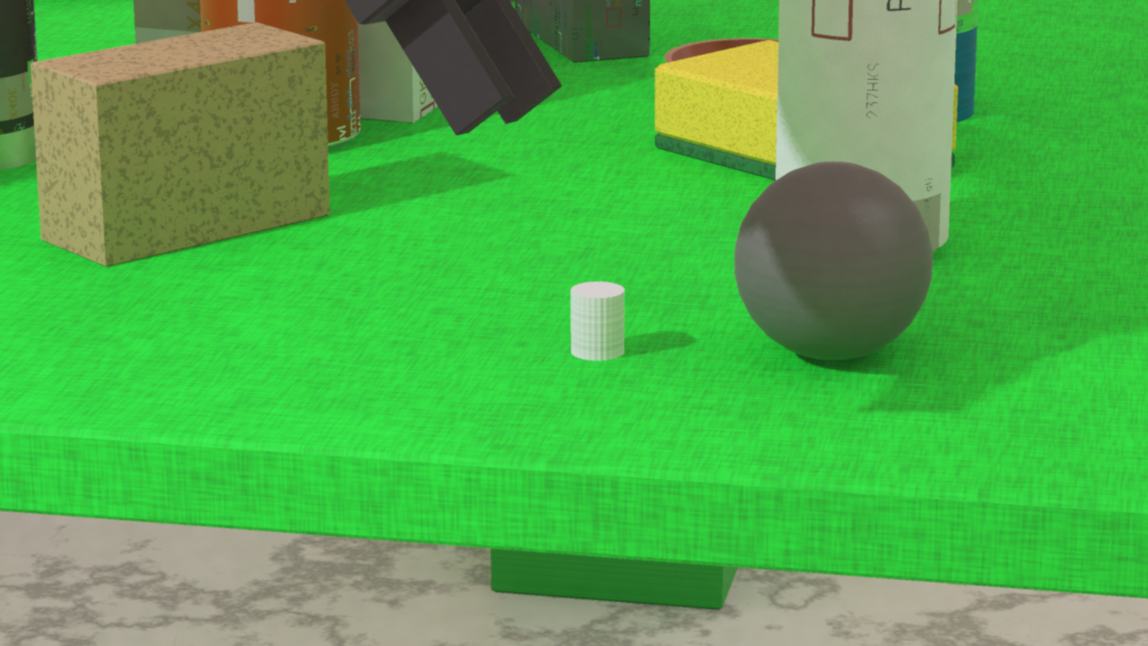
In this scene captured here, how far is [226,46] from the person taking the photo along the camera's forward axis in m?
1.16

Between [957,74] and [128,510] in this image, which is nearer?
[128,510]

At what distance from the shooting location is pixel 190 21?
1346 mm

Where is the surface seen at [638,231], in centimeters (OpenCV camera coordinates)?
(2.5, -3.5, 117.0)

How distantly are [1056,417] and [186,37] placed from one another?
393mm

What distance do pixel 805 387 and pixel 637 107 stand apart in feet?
1.23

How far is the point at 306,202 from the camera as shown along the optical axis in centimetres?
118.1

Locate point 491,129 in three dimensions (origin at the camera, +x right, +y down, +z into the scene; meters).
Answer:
(-0.036, -0.084, 1.316)

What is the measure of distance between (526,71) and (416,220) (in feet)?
0.92

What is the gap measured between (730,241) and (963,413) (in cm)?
20.1

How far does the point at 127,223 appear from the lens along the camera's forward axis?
112.8 cm

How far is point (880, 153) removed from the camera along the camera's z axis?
110.1 centimetres

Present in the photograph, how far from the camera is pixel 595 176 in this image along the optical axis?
1244mm

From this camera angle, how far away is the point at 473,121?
0.89 meters

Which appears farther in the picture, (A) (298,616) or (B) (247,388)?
(A) (298,616)

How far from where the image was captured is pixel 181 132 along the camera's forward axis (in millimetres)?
1134
